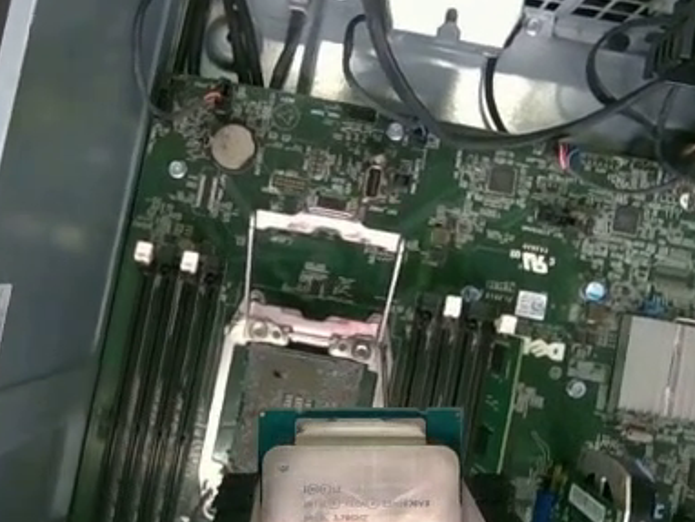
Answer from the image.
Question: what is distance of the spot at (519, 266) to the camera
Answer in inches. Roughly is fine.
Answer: 13in

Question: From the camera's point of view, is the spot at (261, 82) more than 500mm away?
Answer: no

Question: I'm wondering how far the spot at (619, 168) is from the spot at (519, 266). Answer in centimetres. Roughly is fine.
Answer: 6cm

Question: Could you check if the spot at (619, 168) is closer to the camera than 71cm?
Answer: yes

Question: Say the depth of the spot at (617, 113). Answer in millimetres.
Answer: 342mm

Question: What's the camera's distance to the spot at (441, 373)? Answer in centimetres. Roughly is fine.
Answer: 32cm

